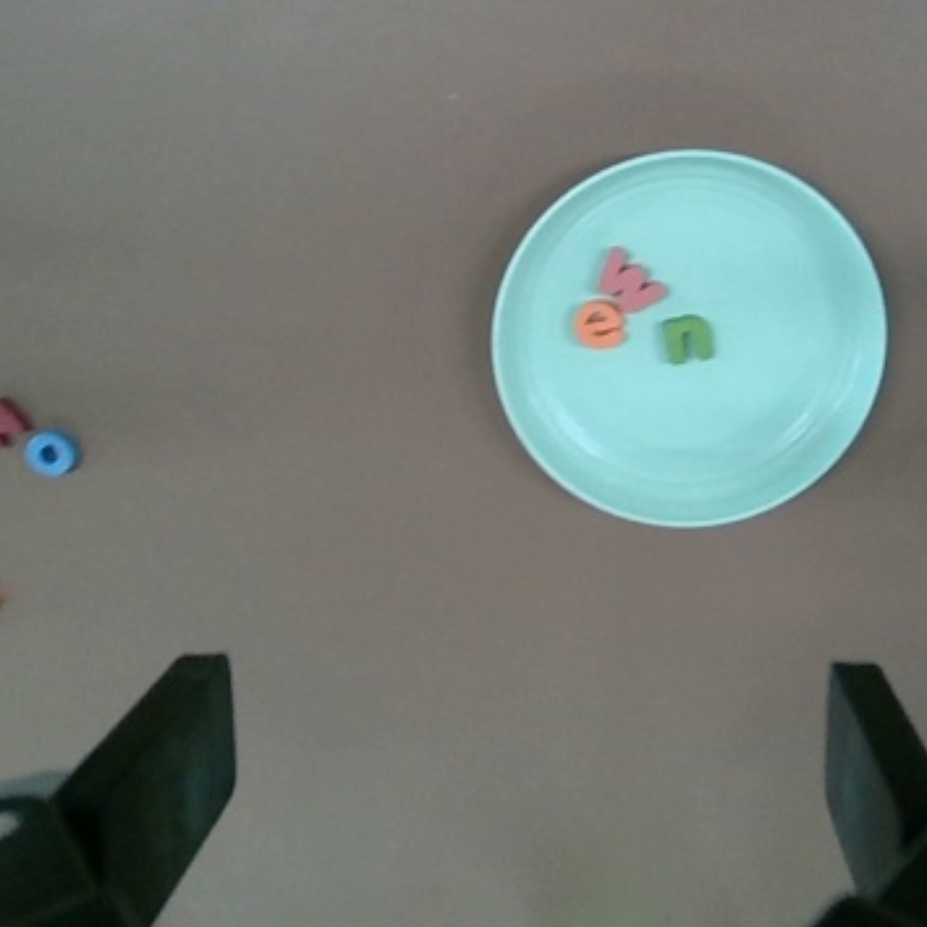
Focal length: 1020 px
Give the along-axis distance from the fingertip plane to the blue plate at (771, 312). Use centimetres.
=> The blue plate at (771, 312): 36.6 cm.
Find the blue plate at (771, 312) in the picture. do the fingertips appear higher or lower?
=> The fingertips are lower in the picture.
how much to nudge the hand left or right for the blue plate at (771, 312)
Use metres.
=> For the blue plate at (771, 312): 0.100 m right.
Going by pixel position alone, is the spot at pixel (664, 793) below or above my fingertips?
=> In the picture, the spot at pixel (664, 793) is below the fingertips.
